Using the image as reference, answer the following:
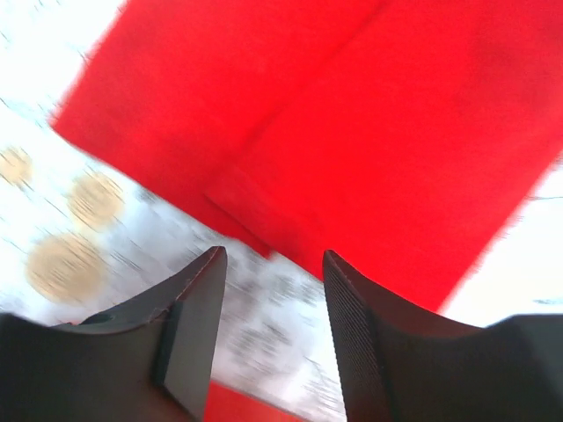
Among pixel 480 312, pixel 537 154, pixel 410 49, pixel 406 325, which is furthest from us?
pixel 480 312

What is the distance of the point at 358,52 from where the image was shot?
15.9 centimetres

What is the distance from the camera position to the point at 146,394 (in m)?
0.064

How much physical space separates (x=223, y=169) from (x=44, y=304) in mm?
119

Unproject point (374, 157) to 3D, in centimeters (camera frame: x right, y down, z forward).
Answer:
(5.0, -2.8, 17.3)

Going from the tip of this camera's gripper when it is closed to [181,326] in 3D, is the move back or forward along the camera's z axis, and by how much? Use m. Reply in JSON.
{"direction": "back", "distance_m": 0.066}

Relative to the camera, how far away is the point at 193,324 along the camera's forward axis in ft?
0.312

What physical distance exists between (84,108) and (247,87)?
0.247 feet

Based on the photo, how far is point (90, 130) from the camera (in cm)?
15.8

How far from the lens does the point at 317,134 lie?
16.8cm

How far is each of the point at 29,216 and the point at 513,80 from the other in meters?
0.247

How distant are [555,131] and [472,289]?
96 millimetres

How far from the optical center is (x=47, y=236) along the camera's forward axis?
0.170 metres

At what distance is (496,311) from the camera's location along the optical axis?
0.688ft

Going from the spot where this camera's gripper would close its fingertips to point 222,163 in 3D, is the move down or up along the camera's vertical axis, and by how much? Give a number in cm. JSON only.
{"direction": "up", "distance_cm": 4.2}

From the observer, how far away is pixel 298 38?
0.513ft

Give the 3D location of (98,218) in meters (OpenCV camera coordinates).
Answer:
(-0.088, 0.002, 0.170)

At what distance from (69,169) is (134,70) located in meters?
0.056

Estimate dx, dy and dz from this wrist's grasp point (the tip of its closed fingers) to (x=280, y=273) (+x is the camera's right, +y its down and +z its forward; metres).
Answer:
(0.004, 0.015, 0.039)

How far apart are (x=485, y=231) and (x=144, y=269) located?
0.616 feet

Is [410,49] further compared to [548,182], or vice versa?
[548,182]

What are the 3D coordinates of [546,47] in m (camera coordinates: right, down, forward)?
(0.131, -0.080, 0.165)

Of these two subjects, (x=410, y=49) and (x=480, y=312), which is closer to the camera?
(x=410, y=49)

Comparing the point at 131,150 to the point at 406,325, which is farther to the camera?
the point at 131,150

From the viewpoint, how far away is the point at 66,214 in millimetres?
168

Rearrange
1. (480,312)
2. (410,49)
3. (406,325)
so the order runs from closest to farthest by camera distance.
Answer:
(406,325) < (410,49) < (480,312)

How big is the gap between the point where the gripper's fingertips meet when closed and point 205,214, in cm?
4.6
